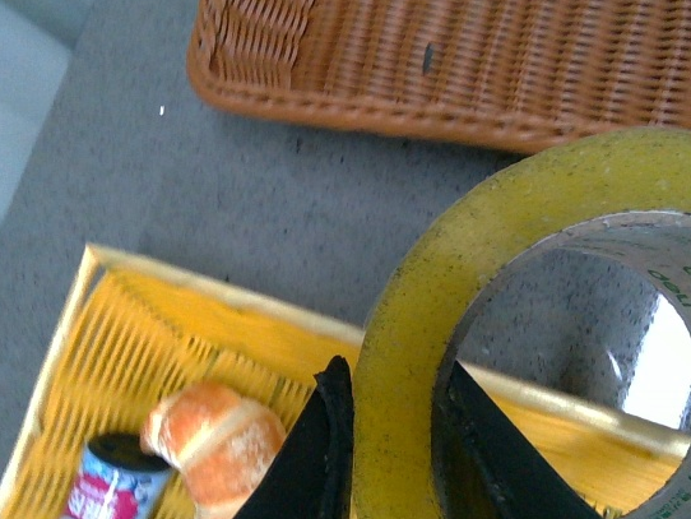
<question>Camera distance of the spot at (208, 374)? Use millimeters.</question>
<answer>295 mm</answer>
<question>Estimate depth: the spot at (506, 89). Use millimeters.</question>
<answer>275 mm</answer>
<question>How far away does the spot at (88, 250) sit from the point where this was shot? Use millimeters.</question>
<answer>270 mm</answer>
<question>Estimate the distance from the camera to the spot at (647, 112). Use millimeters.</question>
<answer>251 mm</answer>
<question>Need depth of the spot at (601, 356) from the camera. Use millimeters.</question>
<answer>240 mm</answer>
